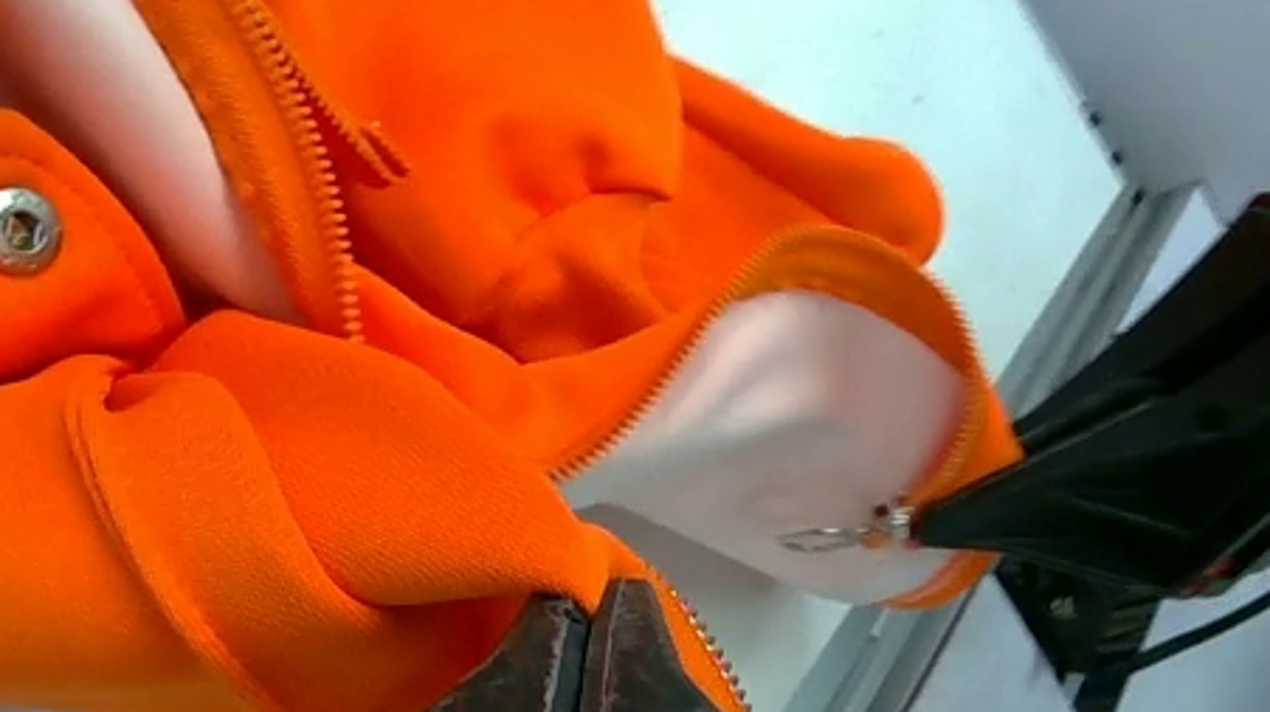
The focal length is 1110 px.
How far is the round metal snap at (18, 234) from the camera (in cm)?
18.3
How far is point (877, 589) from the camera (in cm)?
34.5
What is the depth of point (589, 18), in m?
0.320
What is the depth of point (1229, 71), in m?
0.681
